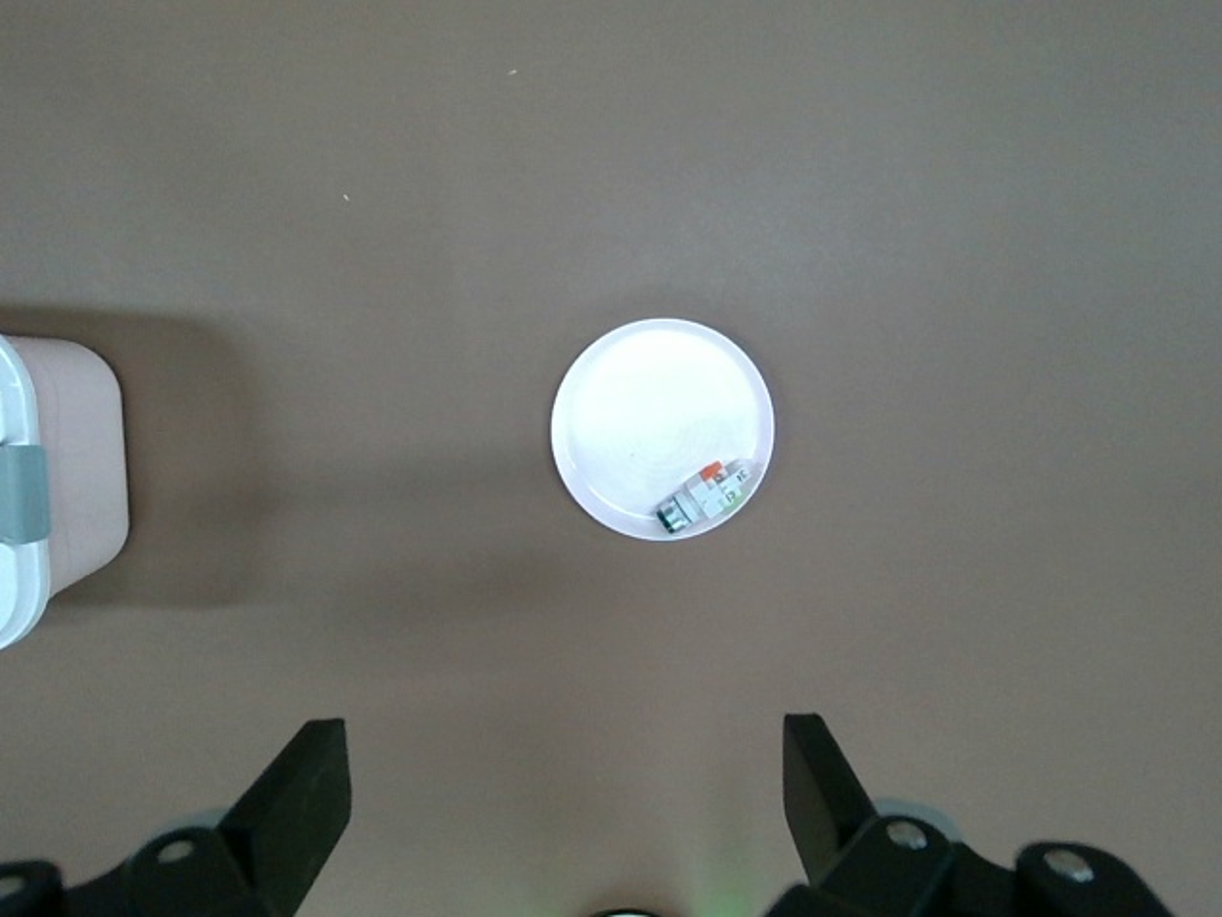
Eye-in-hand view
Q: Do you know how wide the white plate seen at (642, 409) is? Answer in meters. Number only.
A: 0.185
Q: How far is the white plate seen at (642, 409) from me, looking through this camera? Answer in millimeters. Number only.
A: 619
